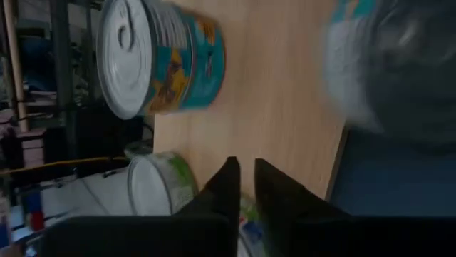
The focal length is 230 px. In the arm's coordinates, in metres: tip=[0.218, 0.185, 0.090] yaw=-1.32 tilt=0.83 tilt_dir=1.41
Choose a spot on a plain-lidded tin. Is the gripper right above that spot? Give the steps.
Plain-lidded tin: at (160, 51)
Spot straight below the gripper: (301, 158)
Error right in the picture ≈ -0.057 m
Error up in the picture ≈ 0.065 m
Picture right, in the arm's axes = (cos(yaw), sin(yaw)) = (cos(-1.32), sin(-1.32)) = (0.248, -0.969)
Picture up, in the arm's axes = (-sin(yaw), cos(yaw)) = (0.969, 0.248)
Move = error right · picture right + error up · picture up = -0.057 · (0.248, -0.969) + 0.065 · (0.969, 0.248) = (0.049, 0.071) m
New position = tip + move = (0.218, 0.185) + (0.049, 0.071) = (0.267, 0.256) m
Length of the move = √(0.049² + 0.071²) = 0.086 m
Lined up (within 0.02 m)? 0.086 ≥ 0.02, so no
